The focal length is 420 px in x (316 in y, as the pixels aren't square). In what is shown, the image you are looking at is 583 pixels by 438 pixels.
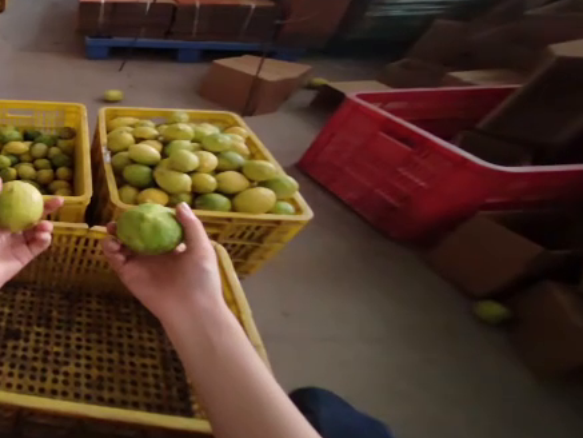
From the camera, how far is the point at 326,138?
1544 millimetres

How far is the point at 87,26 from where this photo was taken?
1695mm

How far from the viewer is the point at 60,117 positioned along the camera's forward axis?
1030 mm

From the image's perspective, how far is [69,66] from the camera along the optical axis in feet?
5.649

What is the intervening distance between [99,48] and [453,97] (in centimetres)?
118.5

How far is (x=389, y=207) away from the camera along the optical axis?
149.8cm

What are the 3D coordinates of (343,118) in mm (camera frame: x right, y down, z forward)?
(140, -359, 1442)

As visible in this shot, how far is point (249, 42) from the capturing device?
7.194 feet

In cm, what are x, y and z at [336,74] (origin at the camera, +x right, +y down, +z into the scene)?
(23.1, -91.7, 251.5)

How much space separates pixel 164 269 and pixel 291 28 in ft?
7.300

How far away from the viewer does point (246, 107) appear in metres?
1.808

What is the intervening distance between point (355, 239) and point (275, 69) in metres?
0.866

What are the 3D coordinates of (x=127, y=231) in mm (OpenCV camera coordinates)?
(-114, 21, 374)

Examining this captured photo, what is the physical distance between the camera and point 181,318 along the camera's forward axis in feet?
1.205

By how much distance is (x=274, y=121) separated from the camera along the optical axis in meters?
1.879
